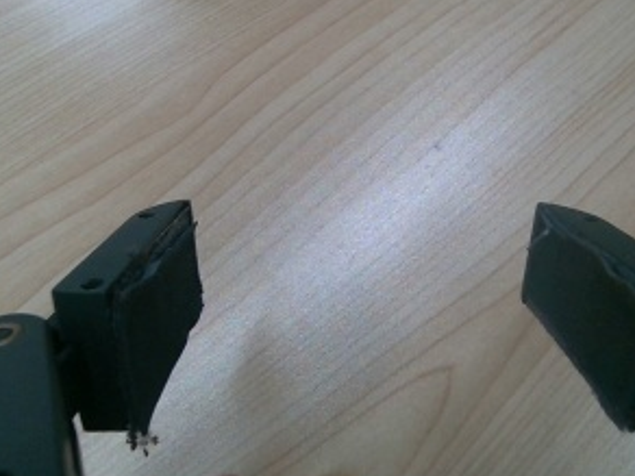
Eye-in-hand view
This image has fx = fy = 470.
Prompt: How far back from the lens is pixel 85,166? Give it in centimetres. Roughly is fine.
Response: 16

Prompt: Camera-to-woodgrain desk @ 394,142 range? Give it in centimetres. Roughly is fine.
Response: 16

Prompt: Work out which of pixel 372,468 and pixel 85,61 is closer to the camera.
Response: pixel 372,468

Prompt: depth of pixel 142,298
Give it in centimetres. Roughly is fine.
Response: 8

